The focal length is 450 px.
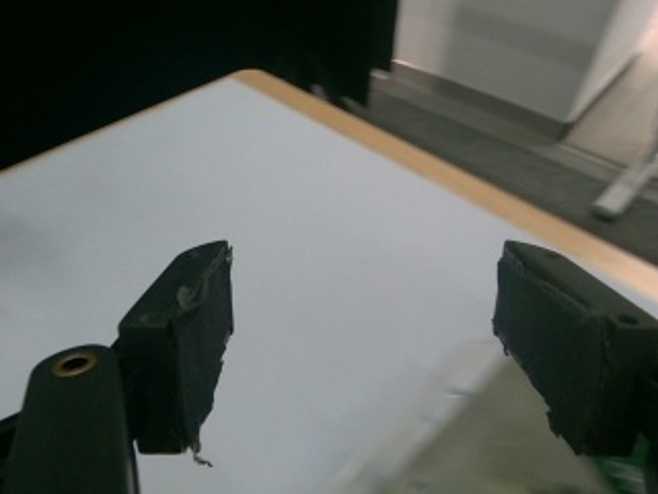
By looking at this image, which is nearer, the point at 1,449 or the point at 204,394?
the point at 1,449

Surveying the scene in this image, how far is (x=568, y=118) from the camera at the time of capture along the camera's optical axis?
5.177ft

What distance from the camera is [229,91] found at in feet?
1.898

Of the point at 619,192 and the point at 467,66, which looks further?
the point at 467,66

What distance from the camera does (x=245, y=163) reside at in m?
0.479

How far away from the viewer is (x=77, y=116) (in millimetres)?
858

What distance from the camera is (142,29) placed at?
0.880 m

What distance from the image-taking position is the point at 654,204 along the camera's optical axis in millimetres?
1395

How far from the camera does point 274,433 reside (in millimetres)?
291

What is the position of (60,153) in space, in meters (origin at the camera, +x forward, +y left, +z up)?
(0.486, 0.295, 0.103)

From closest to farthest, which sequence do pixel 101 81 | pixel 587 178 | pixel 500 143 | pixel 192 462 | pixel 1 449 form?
pixel 1 449 < pixel 192 462 < pixel 101 81 < pixel 587 178 < pixel 500 143

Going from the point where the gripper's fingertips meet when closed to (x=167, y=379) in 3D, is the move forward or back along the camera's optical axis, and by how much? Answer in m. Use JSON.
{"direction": "back", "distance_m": 0.043}

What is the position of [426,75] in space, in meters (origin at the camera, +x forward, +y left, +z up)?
(1.809, -0.396, 0.696)

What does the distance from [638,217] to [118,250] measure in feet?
4.879

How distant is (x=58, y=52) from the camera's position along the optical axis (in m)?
0.784

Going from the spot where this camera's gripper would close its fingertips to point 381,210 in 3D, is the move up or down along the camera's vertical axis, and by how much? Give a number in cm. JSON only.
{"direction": "up", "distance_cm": 4.3}

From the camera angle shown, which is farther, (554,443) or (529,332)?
(554,443)

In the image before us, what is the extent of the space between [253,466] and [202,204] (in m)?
0.251

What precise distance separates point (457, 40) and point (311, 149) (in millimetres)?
1419

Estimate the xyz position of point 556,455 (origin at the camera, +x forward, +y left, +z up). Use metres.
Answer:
(0.282, -0.144, -0.133)

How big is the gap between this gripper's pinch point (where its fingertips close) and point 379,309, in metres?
0.251

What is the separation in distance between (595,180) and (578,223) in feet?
0.795

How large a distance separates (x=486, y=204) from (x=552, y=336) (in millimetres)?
402

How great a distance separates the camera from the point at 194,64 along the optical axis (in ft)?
3.301

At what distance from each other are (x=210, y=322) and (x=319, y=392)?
0.797 feet

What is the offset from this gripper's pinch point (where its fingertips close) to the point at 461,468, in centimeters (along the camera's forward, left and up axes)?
(16.3, -7.4, -12.9)

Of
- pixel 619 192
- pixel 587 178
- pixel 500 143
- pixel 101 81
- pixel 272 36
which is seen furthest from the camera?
pixel 500 143
